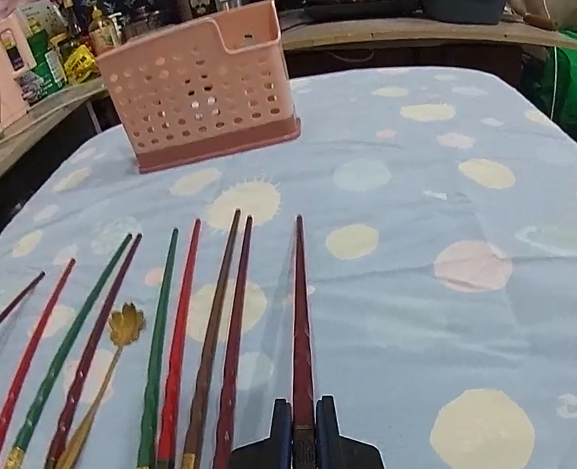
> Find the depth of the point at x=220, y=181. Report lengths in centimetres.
From the lens, the point at x=220, y=181 is about 37.6 cm away.
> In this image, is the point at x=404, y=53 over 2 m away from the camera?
no
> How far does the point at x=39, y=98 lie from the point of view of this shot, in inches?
From the viewpoint of this photo, the point at x=39, y=98 is 34.6 in away.
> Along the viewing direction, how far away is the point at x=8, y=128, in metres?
In this image, the depth of the point at x=8, y=128 is roughly 0.722 m.
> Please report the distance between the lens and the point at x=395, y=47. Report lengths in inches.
The point at x=395, y=47 sits 31.5 in from the camera.
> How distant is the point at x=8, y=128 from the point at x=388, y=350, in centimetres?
As the crow flies, the point at x=388, y=350 to the point at x=8, y=128 is 89.5 cm.
